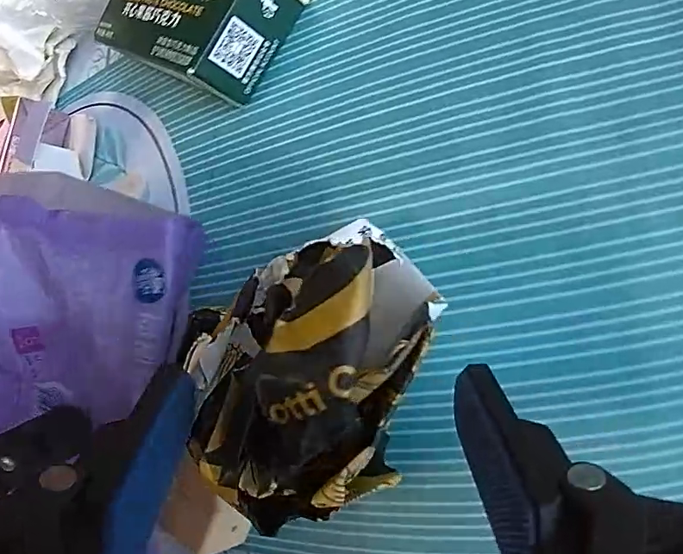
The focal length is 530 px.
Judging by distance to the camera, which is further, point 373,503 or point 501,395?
point 373,503

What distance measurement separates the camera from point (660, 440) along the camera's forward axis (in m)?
0.119

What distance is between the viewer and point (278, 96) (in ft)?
0.631

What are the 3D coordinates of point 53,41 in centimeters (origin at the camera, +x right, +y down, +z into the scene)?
(-16.7, -13.2, 25.2)

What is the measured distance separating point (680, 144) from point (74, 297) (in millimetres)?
182

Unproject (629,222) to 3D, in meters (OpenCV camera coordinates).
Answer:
(0.078, -0.013, 0.129)

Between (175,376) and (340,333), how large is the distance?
1.47 inches

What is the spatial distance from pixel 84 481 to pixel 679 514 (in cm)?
9.9

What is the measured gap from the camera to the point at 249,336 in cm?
12.7

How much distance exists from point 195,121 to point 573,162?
0.151 metres

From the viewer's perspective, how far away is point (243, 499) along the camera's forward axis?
0.122 metres

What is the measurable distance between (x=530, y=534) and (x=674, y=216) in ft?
0.315

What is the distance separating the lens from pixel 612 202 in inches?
5.19

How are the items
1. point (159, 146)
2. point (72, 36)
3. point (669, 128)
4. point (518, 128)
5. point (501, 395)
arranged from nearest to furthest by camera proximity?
point (501, 395) < point (669, 128) < point (518, 128) < point (159, 146) < point (72, 36)

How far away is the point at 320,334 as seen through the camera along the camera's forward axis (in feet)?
0.376

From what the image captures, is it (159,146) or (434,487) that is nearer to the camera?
(434,487)

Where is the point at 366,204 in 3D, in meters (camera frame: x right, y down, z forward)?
(0.008, -0.023, 0.169)

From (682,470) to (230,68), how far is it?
195 millimetres

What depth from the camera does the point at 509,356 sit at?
14.2 centimetres

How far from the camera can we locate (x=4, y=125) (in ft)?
0.760

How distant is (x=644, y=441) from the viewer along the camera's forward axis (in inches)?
4.74

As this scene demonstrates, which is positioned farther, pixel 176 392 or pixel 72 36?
pixel 72 36

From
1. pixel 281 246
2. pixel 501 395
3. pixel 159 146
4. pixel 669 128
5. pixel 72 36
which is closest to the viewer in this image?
pixel 501 395
